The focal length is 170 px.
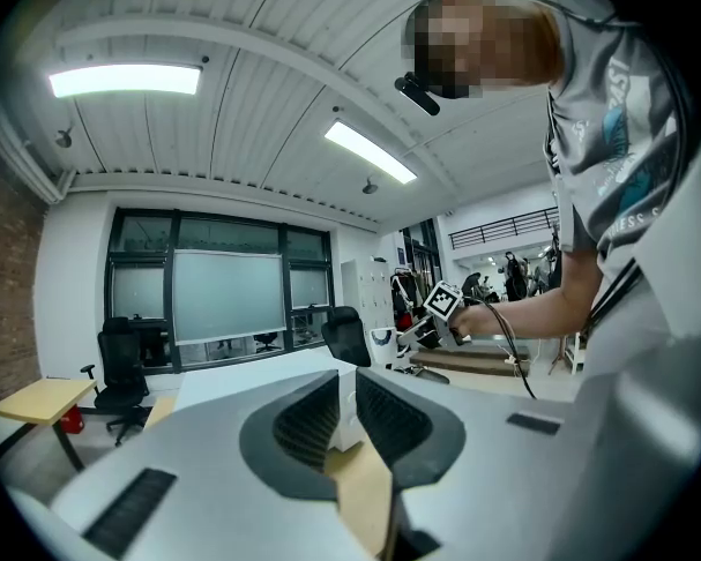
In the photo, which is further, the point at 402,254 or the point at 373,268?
the point at 402,254

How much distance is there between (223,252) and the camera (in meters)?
2.211

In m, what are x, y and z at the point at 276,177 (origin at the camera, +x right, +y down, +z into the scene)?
(-1.014, -1.429, 2.094)

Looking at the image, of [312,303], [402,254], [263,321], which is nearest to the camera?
[263,321]

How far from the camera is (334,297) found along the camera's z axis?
10.966 feet

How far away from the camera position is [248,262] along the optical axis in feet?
8.142

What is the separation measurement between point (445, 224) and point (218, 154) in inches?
286.35

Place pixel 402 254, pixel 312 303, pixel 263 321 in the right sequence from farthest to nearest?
1. pixel 402 254
2. pixel 312 303
3. pixel 263 321

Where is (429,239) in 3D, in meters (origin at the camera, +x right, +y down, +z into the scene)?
(2.913, -1.533, 6.066)

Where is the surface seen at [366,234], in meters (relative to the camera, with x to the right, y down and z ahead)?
(0.363, -1.028, 3.831)

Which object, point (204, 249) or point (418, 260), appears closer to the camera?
point (204, 249)

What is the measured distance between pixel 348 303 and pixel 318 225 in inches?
61.28

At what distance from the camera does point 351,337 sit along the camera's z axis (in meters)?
1.655

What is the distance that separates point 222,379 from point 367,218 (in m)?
3.876

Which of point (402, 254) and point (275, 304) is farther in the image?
point (402, 254)

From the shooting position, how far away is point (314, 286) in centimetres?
322.0

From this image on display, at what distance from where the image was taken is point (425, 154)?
1710 mm

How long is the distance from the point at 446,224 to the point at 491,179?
4.419 m

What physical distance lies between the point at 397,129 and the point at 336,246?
2.238 m

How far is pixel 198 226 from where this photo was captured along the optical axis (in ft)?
6.742

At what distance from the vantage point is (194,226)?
2019mm

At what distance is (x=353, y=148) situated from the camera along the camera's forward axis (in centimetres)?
136.5

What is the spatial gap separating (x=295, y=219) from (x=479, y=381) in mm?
3711
